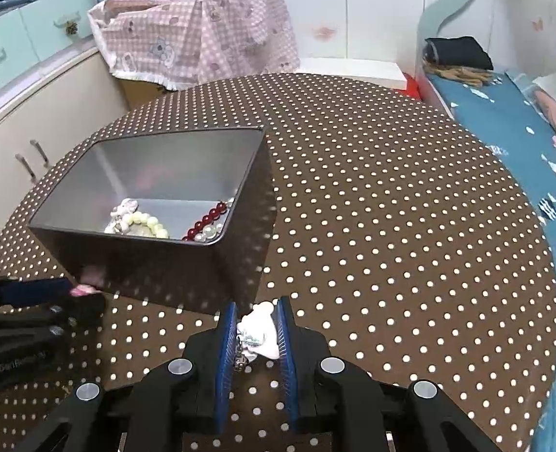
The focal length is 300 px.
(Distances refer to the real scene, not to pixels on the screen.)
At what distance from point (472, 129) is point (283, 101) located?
82.0 cm

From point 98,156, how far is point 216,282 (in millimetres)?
159

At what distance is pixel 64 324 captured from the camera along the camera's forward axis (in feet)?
0.374

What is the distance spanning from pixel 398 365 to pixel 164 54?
3.417 ft

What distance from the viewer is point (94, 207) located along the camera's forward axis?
0.696 feet

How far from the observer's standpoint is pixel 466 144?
0.270m

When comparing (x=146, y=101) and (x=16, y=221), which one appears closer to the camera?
(x=16, y=221)

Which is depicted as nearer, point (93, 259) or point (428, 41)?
point (93, 259)

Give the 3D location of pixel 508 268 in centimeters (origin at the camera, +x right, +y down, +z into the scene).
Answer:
(16.8, 2.8, 16.8)

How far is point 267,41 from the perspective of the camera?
3.592 feet

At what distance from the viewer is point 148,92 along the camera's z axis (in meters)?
0.996

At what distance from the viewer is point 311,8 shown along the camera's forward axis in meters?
1.257

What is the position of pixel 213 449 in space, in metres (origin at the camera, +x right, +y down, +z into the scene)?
(-0.030, 0.112, 0.118)

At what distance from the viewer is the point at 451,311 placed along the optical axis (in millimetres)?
156

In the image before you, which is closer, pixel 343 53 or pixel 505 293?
pixel 505 293

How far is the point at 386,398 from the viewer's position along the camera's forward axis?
0.213 ft

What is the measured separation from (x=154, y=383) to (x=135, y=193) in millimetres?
218

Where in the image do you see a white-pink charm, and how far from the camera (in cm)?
(259, 328), 12.7 cm
